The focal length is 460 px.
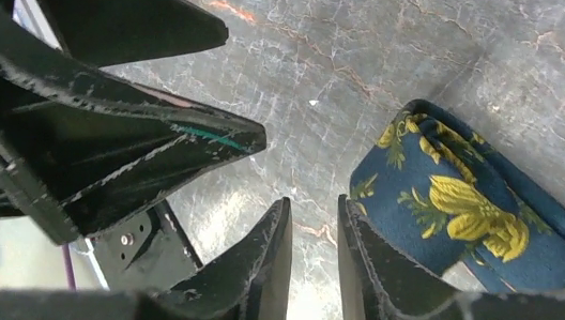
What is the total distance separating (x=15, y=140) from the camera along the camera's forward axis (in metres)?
0.14

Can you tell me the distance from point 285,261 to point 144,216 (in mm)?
310

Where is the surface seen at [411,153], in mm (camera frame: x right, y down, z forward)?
(52, -3, 181)

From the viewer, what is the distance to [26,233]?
1.880 ft

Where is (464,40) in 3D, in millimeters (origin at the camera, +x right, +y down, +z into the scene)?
(94, -62, 230)

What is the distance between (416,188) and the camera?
0.573ft

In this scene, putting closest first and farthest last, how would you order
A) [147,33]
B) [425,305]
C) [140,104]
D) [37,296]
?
[37,296], [425,305], [140,104], [147,33]

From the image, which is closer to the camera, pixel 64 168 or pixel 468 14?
pixel 64 168

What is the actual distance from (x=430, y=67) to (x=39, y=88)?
187 millimetres

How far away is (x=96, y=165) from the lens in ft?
0.55

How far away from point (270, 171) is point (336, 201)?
58 mm

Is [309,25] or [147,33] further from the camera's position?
[309,25]

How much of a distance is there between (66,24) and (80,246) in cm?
33.2

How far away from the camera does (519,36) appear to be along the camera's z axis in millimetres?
212

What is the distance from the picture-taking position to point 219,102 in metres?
0.35

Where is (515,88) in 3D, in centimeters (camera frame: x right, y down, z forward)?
(11.2, -3.5, 21.4)

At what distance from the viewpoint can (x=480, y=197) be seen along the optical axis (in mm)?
164

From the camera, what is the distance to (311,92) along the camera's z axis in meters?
0.30

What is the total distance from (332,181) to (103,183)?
149 millimetres

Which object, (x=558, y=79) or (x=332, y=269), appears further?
(x=332, y=269)

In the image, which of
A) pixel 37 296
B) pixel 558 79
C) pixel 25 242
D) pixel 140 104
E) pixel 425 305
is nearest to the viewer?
pixel 37 296

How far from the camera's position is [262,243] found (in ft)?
0.35

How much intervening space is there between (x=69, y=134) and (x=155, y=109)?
29 mm
